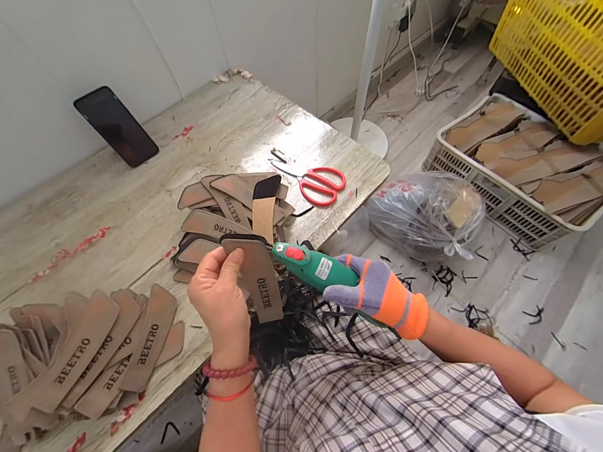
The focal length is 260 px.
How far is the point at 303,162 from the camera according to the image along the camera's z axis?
651mm

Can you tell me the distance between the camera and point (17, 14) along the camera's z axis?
0.470 m

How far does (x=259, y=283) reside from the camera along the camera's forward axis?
0.366 m

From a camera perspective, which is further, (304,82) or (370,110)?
(370,110)

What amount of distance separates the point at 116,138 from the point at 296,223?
481 mm

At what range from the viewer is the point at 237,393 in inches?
11.67

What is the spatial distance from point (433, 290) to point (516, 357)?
73.2 cm

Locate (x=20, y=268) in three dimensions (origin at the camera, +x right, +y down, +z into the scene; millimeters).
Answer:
(-592, 90, 555)

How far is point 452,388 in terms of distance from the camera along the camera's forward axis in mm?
286

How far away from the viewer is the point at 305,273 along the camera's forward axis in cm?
32.4

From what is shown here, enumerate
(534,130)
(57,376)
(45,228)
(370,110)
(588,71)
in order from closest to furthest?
(57,376) → (45,228) → (588,71) → (534,130) → (370,110)

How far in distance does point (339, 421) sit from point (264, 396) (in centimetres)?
18.9

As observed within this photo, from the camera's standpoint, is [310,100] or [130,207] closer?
[130,207]

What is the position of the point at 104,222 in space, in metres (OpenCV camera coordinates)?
(-0.446, -0.008, 0.596)

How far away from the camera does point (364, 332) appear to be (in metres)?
0.485

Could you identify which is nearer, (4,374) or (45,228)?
(4,374)

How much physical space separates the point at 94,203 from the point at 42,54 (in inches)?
11.95

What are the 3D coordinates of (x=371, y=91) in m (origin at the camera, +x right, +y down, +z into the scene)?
(0.419, -0.811, 1.582)

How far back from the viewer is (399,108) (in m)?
1.532

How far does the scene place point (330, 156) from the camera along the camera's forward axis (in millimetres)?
655

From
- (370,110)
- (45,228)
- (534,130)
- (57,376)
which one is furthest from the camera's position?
(370,110)

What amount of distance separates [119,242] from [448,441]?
2.096ft

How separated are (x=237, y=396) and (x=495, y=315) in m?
1.053
